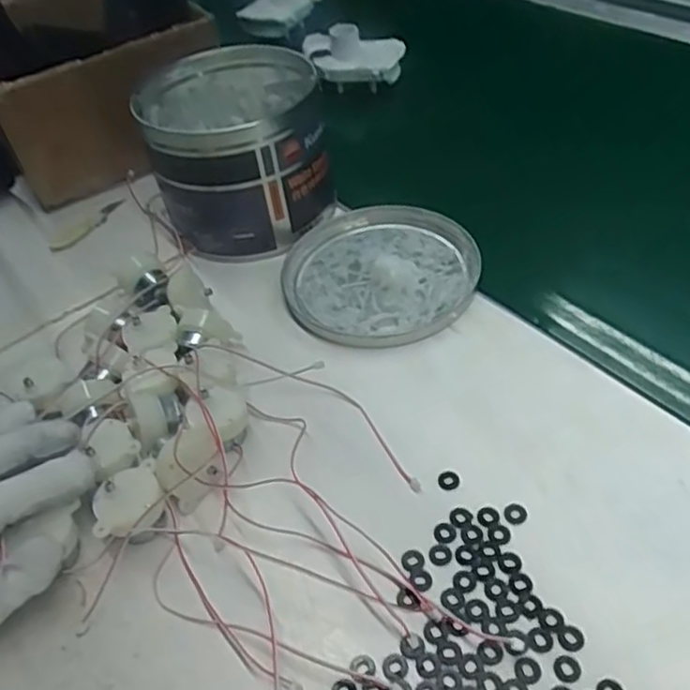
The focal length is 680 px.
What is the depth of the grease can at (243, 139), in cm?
49.4
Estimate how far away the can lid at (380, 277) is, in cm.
45.8
